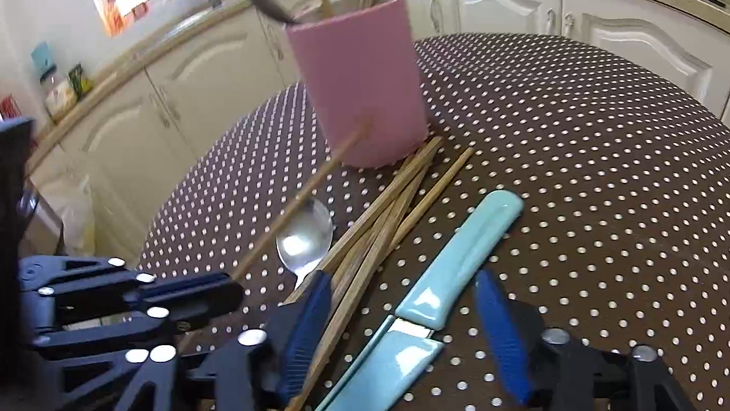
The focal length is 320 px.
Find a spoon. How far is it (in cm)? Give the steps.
Position in the image: (303, 242)
Edges: (284, 266), (328, 211)
Size in pixels = √((328 - 284)² + (266 - 211)²) = 70 px
True size ≈ 4.4 cm
Depth = focal length · true size / size in pixels = 320 · 4.4 / 70 = 20.1 cm
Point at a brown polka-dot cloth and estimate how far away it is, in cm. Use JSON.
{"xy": [654, 231], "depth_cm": 14.7}
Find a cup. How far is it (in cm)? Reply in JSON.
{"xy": [355, 58], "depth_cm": 16.7}
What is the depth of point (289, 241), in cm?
18.7
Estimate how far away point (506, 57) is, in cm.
32.5
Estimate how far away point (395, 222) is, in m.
0.183
